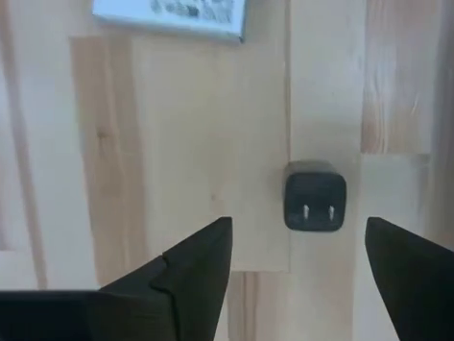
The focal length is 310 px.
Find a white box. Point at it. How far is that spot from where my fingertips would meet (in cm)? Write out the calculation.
Where the fingertips would meet: at (300, 228), depth ≈ 10.9 cm
White box: at (206, 17), depth ≈ 16.8 cm
Forward = object depth - fingertip depth = 16.8 - 10.9 = 5.9 cm
Right of the fingertips ≈ -4.5 cm
Down from the fingertips ≈ -10.4 cm
Distance = √(forward² + right² + down²) = √(5.9² + (-4.5)² + (-10.4)²) = 12.8 cm
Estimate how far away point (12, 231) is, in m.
0.209
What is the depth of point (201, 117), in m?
0.193
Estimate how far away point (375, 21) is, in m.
0.182
